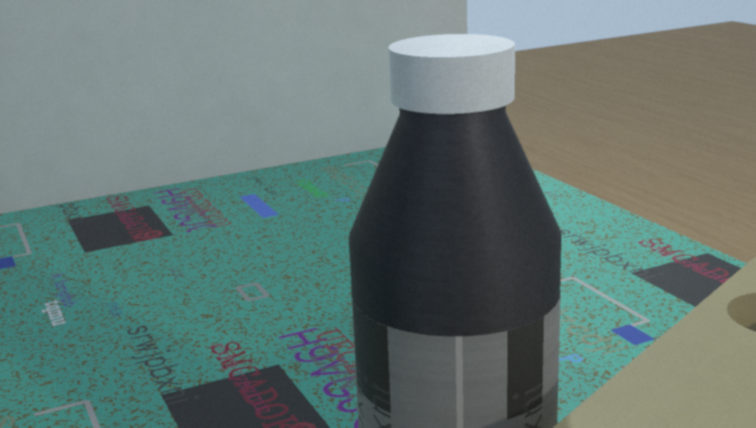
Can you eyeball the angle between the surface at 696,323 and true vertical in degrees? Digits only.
90

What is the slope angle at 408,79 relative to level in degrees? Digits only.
90

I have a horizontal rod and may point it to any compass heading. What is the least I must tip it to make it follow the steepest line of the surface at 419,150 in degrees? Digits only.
66

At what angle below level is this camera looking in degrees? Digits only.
20

